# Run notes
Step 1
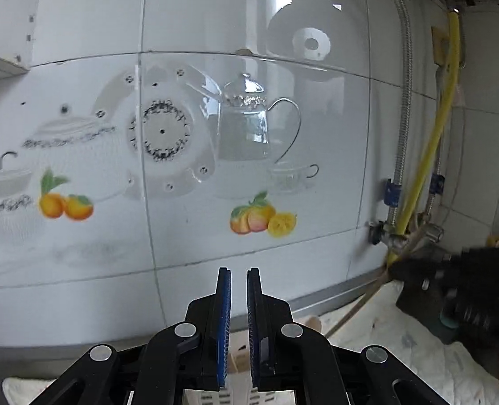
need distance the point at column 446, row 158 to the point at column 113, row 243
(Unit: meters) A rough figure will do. 0.70 meters
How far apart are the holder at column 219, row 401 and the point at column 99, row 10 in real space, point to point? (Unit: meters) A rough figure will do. 0.47 meters
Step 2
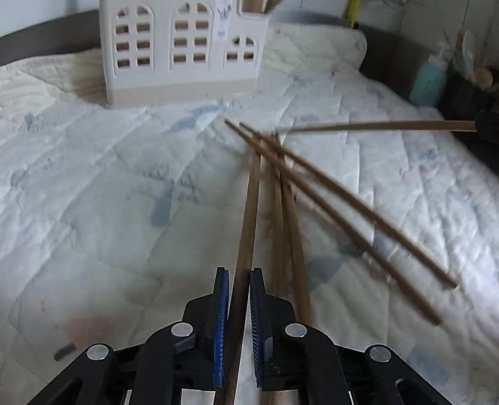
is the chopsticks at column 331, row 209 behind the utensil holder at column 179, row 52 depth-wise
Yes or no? no
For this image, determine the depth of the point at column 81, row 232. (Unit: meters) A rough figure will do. 0.15 meters
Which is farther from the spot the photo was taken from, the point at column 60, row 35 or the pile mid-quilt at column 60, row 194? the point at column 60, row 35
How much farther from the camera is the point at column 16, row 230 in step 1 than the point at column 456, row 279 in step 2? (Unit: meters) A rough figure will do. 0.06 meters
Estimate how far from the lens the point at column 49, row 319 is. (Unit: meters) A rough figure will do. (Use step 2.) 0.11 meters
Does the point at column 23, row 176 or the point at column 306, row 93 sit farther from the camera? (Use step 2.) the point at column 306, row 93
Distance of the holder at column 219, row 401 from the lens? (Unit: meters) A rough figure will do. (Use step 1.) 0.28 meters
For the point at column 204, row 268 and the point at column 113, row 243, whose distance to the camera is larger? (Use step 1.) the point at column 204, row 268
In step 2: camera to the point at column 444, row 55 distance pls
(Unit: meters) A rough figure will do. 0.40 meters
